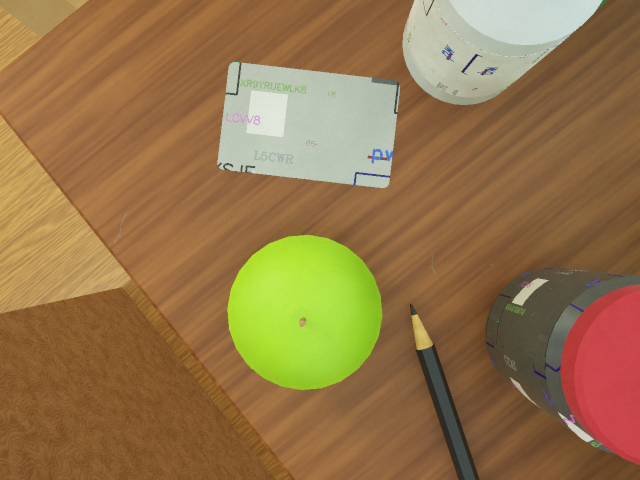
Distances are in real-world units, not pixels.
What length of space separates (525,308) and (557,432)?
0.292 ft

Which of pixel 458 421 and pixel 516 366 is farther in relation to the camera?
pixel 458 421

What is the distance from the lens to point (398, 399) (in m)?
0.293

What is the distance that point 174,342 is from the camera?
1.164 metres

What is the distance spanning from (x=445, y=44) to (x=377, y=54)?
0.218 ft

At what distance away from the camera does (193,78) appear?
0.294 m

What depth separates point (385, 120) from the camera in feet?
0.963

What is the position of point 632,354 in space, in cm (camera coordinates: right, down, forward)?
(10.1, 3.7, 19.1)

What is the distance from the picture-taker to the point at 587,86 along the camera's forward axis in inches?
11.59

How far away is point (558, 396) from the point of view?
20.9cm

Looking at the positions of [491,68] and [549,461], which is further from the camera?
[549,461]

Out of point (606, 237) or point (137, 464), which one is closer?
point (606, 237)

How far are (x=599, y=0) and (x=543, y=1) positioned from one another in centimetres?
2.7

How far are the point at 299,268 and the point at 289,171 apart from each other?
0.073 meters

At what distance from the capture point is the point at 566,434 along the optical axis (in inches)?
11.54

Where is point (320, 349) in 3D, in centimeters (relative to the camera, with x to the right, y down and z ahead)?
(0.0, 4.3, 23.3)

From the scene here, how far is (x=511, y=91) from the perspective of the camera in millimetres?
294
